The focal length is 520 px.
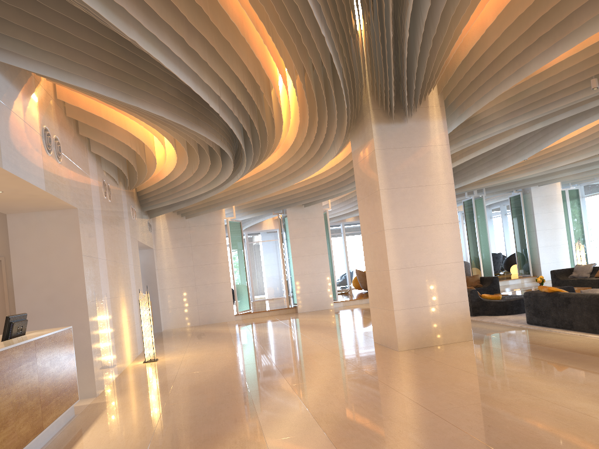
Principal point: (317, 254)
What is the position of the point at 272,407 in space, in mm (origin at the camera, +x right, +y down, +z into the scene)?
(-477, 1614, 5477)

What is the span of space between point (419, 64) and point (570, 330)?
4607 millimetres

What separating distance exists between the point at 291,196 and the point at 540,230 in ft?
31.5

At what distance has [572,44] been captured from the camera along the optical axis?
5.72 m

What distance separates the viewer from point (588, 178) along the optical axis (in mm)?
19399

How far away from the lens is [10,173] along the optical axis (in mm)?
4829

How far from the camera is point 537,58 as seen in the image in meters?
6.28

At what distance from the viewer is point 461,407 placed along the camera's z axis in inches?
185

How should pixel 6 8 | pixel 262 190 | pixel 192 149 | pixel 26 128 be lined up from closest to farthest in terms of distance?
pixel 6 8 < pixel 26 128 < pixel 192 149 < pixel 262 190

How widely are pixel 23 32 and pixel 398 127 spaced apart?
5249 millimetres

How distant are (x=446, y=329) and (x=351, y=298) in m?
10.6

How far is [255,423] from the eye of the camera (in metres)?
4.94

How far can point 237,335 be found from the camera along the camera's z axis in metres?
12.7

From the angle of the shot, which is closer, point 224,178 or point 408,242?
point 408,242

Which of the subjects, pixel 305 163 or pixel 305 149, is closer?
pixel 305 149

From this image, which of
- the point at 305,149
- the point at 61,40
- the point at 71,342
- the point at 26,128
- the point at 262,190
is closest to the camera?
the point at 61,40

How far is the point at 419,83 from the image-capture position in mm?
7169

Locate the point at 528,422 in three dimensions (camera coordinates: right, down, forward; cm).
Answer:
(166, 133, 409)

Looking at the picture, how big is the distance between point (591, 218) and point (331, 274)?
413 inches

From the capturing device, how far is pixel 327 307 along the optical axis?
57.5 ft

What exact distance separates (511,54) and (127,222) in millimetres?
8512

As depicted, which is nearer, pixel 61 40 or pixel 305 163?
pixel 61 40

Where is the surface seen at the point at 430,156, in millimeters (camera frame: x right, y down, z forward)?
(1781, -1540, 8191)
